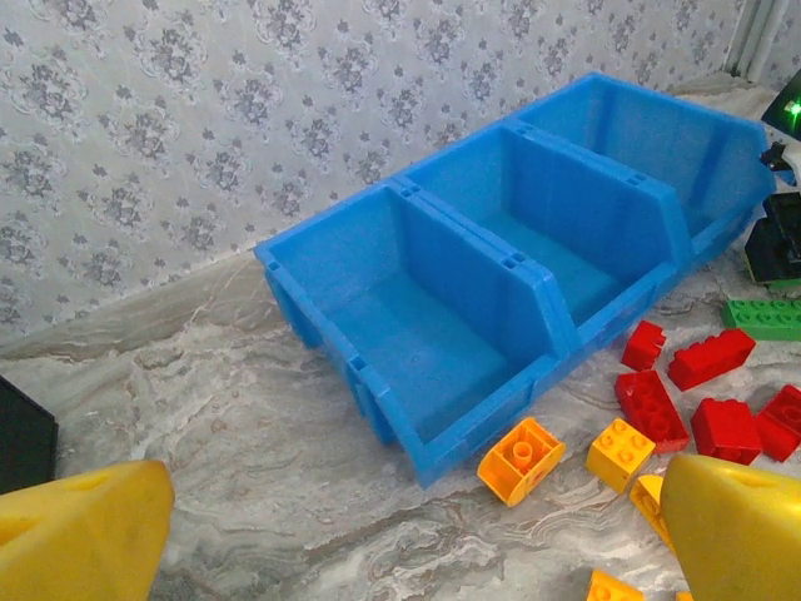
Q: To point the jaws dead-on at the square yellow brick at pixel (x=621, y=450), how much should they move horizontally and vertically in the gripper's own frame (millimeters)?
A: You'd move 150 millimeters right and 174 millimeters down.
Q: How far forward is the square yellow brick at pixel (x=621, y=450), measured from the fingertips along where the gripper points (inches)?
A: Approximately 7.9 inches.
